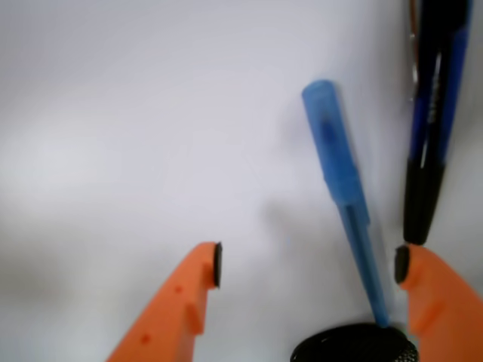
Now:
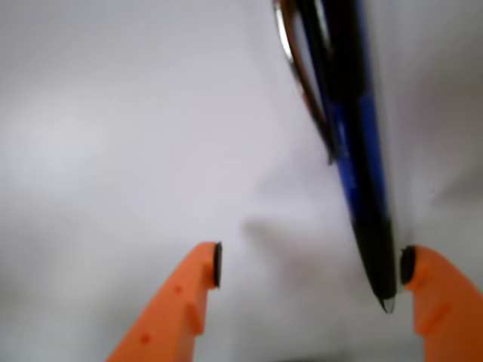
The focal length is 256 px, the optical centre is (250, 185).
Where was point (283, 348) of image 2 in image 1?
[338, 311]
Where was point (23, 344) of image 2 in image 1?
[86, 349]
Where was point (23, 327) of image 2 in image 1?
[88, 330]
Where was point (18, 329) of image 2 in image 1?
[82, 334]
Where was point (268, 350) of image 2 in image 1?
[324, 315]
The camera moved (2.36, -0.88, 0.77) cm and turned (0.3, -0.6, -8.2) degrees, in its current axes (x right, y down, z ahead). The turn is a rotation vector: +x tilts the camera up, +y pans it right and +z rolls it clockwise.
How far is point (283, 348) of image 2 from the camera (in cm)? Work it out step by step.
Match in image 1: (338, 311)
Lens distortion: small
Corrected for the turn = (338, 311) rotated by (-0.3, 0.6, 8.2) degrees = (322, 325)
Shift in x = 322 - 283 = 39 px
Pixels from centre = 322 - 250 = 72 px
Depth = (focal length * move right - pixels from centre * move ahead) / shift = (256 * 2.36 - 72 * 0.77) / 39 = (604.16 - 55.44) / 39 = 548.72 / 39 = 14.1 cm
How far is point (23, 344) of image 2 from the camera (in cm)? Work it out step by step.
Match in image 1: (86, 349)
Lens distortion: too large to triangulate
Depth ~ 14.8 cm
